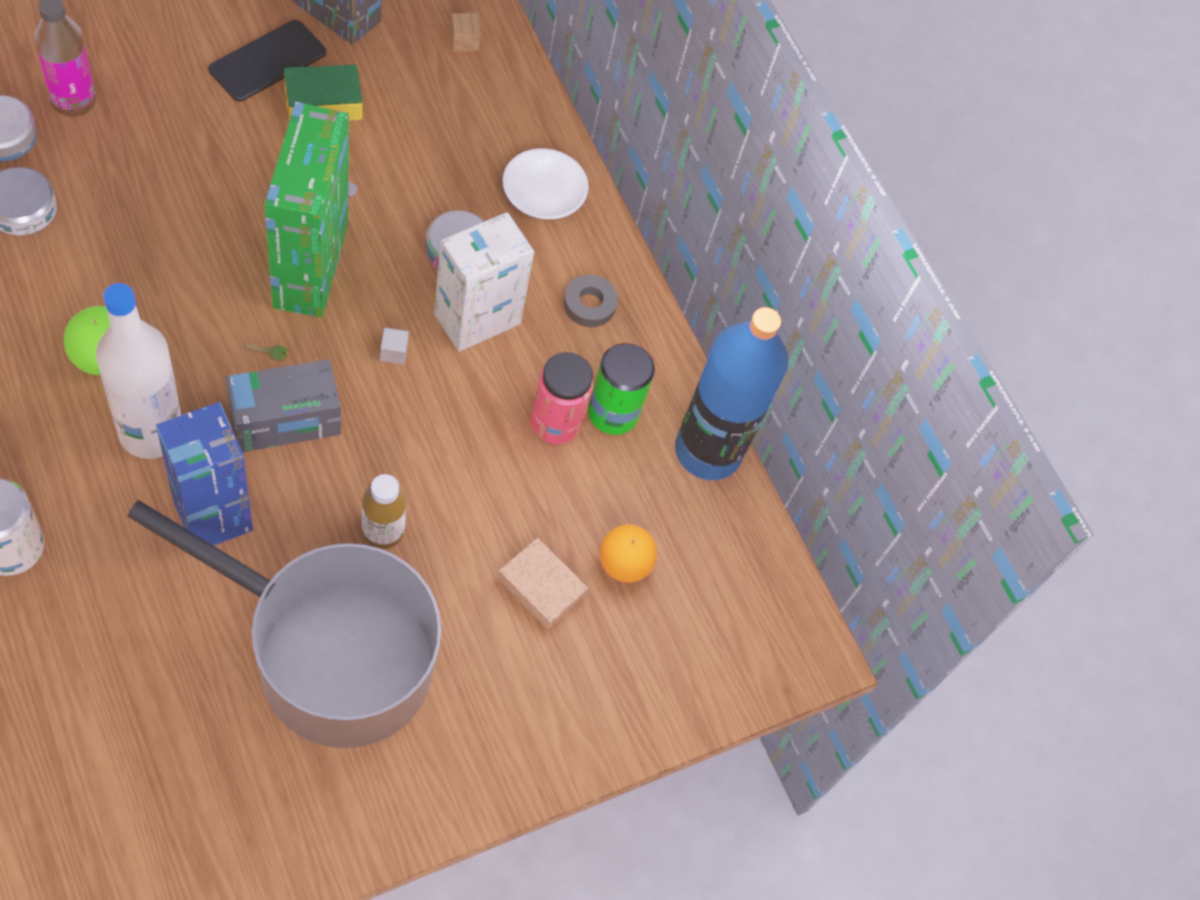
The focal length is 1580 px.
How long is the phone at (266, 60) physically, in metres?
Approximately 0.15 metres

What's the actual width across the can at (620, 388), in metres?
Approximately 0.06 metres

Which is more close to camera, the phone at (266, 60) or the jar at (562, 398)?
The jar

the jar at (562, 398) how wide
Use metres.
Approximately 0.06 metres

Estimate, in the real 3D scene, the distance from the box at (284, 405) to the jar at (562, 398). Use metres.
Approximately 0.33 metres

